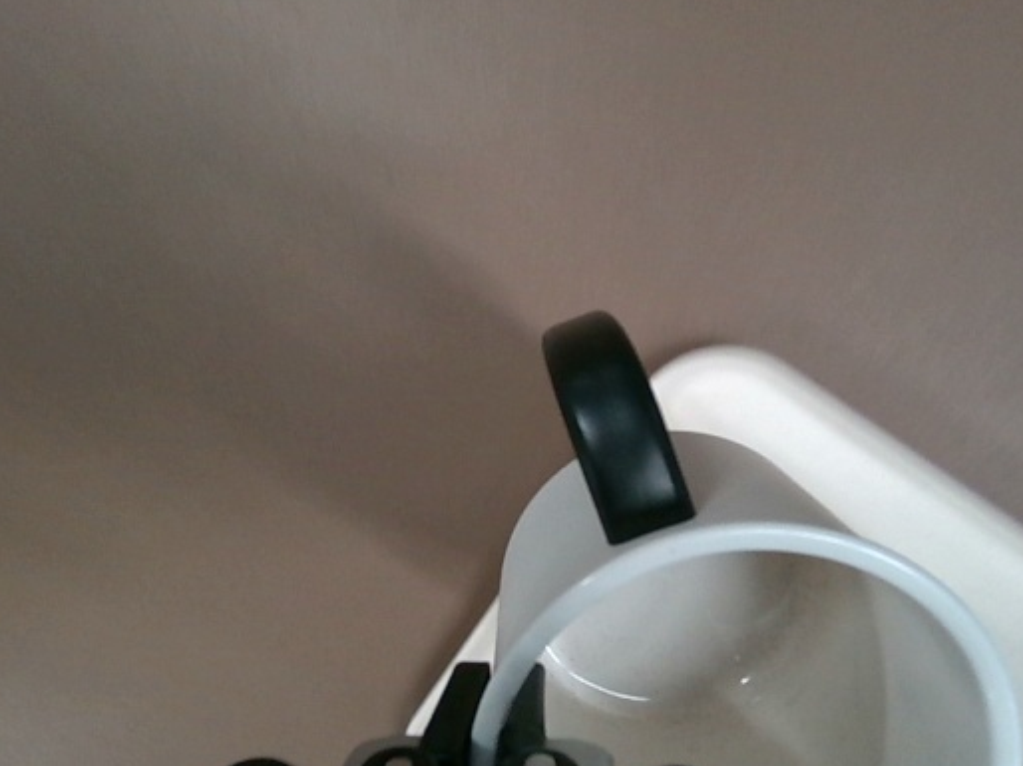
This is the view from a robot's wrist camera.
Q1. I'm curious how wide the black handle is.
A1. 0.015 meters

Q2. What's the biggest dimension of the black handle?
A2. 0.038 meters

